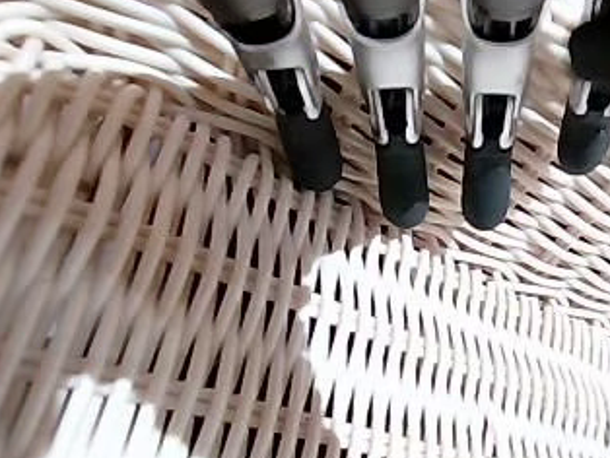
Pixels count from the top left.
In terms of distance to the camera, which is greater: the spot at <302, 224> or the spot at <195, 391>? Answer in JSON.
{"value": "spot at <302, 224>"}
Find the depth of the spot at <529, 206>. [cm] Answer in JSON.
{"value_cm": 16.2}
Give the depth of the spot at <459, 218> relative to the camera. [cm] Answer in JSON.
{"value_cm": 16.7}
